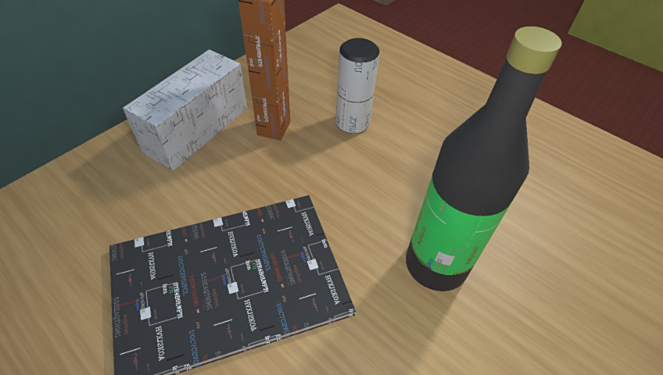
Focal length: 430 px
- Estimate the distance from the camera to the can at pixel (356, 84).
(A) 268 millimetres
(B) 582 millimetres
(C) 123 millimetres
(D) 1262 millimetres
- B
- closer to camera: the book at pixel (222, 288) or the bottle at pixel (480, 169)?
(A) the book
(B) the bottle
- B
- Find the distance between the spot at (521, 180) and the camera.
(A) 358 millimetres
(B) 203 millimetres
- A
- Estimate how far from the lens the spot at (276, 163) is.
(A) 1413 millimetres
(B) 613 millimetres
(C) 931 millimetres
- B
